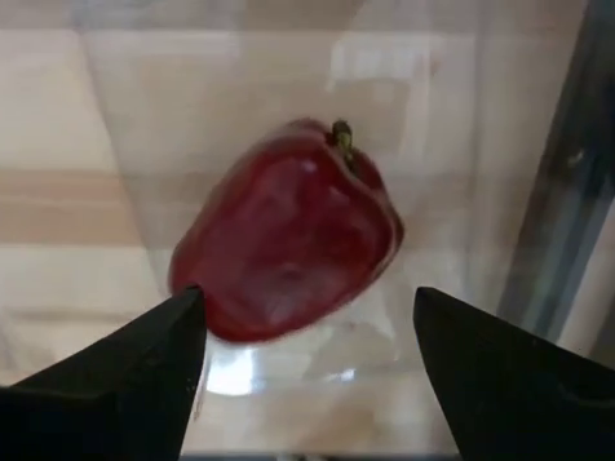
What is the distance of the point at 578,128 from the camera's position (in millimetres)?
178

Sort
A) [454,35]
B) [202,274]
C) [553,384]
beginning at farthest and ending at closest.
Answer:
[454,35]
[202,274]
[553,384]

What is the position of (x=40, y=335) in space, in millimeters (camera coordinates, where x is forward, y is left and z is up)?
(201, 137, -54)

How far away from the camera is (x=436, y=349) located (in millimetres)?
96

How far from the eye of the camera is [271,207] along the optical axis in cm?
12.8

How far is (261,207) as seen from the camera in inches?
5.03

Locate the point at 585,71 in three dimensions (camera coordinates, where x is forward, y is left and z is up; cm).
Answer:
(16.8, -10.6, 6.1)

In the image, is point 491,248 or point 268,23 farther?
point 491,248

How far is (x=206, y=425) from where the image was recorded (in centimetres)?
23.9

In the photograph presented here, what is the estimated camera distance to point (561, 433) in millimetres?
62

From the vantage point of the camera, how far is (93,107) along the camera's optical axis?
15.8cm

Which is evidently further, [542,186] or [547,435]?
[542,186]

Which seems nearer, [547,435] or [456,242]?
[547,435]

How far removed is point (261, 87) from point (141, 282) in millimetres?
107

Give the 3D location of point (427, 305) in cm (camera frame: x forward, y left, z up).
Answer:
(10.0, -2.7, -1.7)

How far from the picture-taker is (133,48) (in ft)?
0.492

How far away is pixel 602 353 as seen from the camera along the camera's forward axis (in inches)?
9.08

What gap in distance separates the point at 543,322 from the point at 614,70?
4.74 inches

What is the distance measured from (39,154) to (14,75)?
0.031 metres

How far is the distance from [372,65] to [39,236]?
161 mm

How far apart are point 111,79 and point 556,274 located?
21.6 cm

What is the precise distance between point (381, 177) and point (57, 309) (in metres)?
0.167

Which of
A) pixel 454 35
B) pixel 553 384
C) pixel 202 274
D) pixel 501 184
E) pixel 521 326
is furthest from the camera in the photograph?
pixel 521 326
